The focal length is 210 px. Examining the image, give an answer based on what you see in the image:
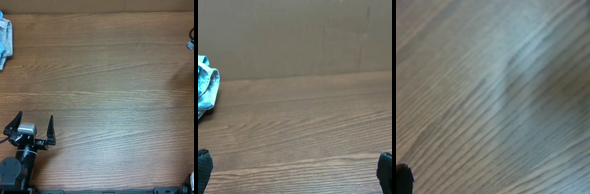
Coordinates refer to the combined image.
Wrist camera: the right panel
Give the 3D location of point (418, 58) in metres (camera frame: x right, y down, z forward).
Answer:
(-0.089, -0.046, 0.261)

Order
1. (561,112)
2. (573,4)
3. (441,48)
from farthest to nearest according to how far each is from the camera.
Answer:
(441,48) → (561,112) → (573,4)

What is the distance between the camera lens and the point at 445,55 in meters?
0.251

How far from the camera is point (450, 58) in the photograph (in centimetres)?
25.0

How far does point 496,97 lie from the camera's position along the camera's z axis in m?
0.245

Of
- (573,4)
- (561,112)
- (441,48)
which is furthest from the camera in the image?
(441,48)

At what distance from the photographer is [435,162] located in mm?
285

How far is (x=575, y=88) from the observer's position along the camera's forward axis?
8.64 inches

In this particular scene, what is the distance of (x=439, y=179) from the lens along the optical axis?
0.947 ft

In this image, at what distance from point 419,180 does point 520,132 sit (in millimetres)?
162

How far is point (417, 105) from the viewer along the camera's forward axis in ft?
0.902

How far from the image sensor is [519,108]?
0.240m

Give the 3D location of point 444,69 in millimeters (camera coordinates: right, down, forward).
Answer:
(-57, -32, 255)

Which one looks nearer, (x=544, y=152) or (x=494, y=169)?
(x=544, y=152)

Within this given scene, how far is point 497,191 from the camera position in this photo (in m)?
0.269

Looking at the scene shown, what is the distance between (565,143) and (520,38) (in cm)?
12.8

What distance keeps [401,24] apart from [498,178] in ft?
0.724

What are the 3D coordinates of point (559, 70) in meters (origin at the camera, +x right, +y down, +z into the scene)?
(0.072, -0.028, 0.220)

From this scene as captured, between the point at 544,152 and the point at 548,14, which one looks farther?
the point at 544,152

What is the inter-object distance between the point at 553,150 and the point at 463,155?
0.114 meters

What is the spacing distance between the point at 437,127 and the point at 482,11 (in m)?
0.150

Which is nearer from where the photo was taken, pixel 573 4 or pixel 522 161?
pixel 573 4

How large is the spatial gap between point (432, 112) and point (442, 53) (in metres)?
0.075
